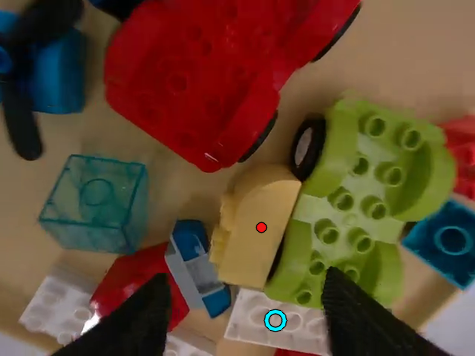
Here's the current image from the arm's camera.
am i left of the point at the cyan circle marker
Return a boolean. True
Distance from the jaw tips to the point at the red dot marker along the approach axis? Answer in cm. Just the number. 2.4
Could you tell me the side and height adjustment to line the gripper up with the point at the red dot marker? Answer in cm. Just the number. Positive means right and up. 0.6, 0.6
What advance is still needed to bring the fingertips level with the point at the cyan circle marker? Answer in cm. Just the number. 2.9
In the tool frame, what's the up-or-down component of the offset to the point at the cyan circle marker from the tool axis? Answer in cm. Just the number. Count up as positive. -5.4
